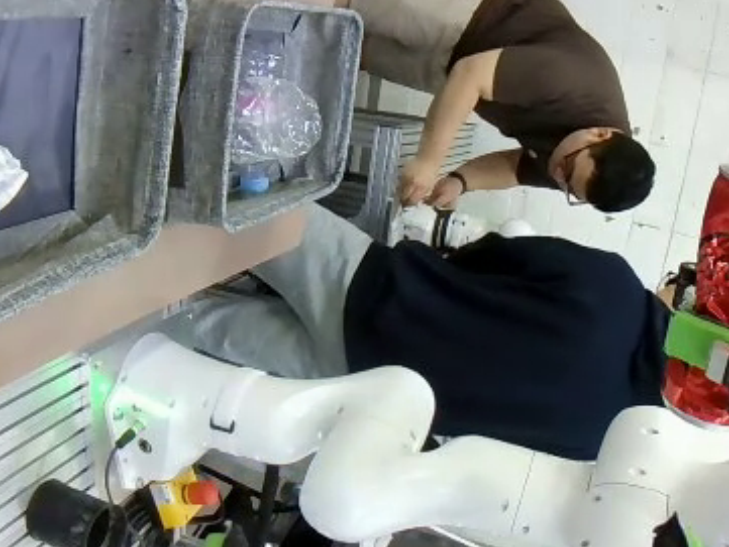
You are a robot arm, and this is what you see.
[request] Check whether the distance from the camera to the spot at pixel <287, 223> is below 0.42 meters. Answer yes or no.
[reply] No.
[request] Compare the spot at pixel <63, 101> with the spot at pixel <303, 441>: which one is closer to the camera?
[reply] spot at pixel <63, 101>
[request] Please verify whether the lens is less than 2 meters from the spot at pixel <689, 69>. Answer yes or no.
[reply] No.
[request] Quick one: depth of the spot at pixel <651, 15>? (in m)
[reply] 3.10
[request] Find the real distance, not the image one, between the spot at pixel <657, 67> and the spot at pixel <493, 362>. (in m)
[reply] 2.48
